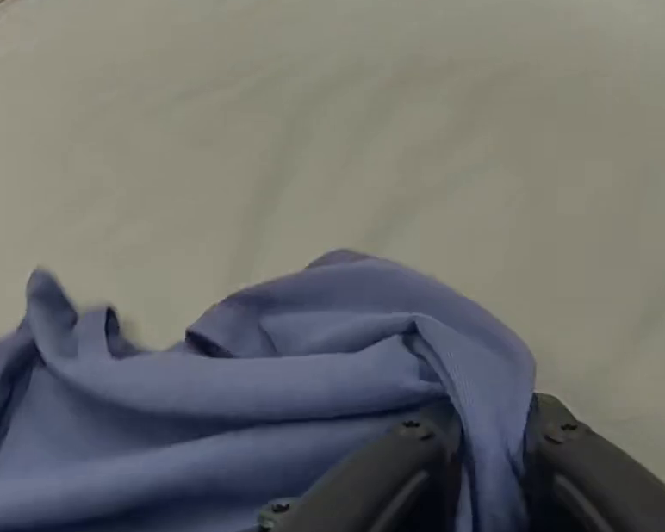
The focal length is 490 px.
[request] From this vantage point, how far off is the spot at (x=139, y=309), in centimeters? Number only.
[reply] 30.7
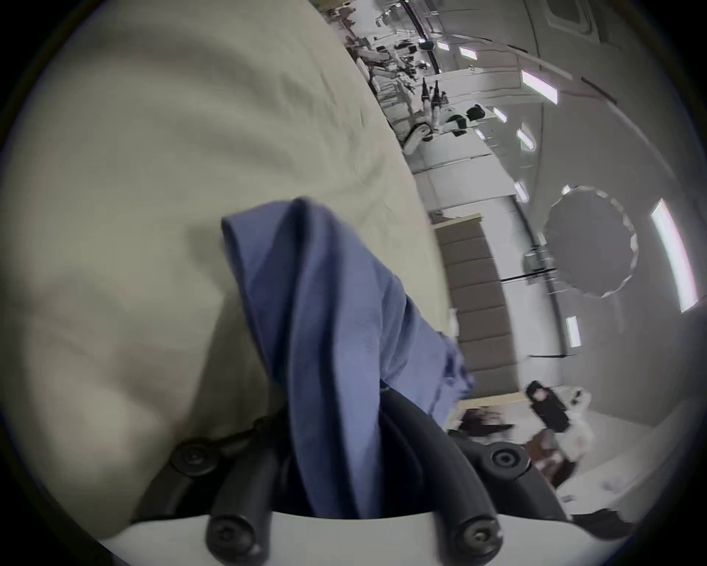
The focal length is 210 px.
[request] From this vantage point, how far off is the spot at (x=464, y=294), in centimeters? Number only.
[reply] 110.0
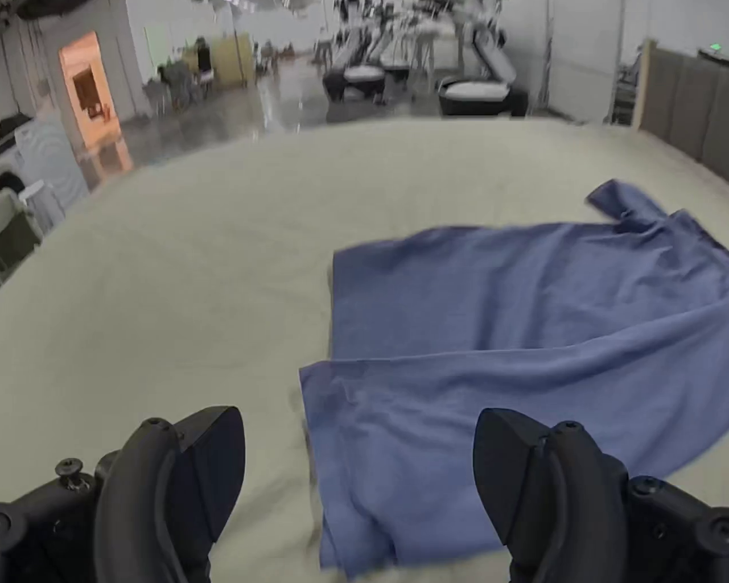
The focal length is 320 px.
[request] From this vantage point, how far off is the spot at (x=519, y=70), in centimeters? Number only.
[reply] 291.9
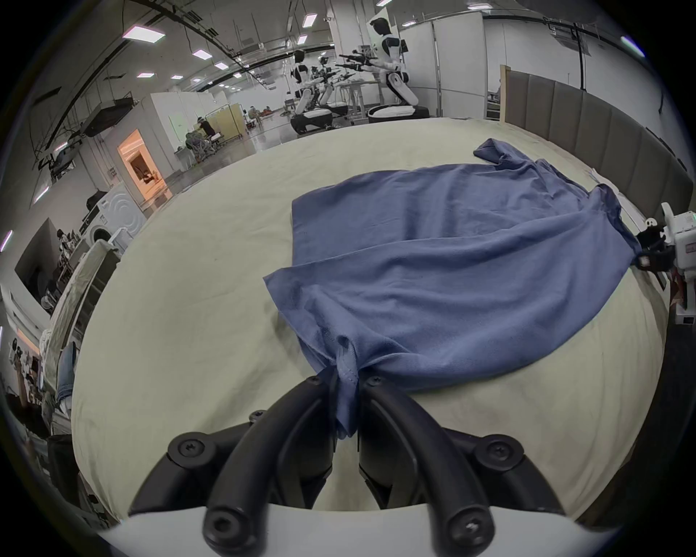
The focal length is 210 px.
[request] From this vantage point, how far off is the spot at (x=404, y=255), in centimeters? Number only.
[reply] 16.5
